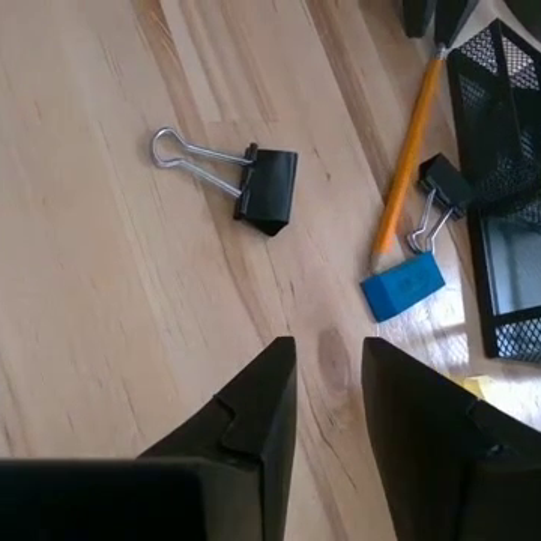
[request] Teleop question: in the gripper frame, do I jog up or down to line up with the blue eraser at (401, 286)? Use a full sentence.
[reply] In the gripper's own frame, pointing straight at the blue eraser at (401, 286) requires the gripper to move down.
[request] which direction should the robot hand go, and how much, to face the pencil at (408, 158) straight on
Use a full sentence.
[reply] Lining up the fingers on the pencil at (408, 158) means moving them 5 cm right and 2 cm up.
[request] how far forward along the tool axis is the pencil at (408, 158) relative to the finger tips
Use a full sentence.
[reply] To be level with the pencil at (408, 158), the gripper must still advance 17 cm.
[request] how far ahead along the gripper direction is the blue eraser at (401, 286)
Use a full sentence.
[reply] The fingertips would draw level with the blue eraser at (401, 286) after a forward move of 11 cm.
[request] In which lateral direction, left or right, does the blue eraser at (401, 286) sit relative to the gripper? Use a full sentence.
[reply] In this image, the blue eraser at (401, 286) sits on the gripper's right.
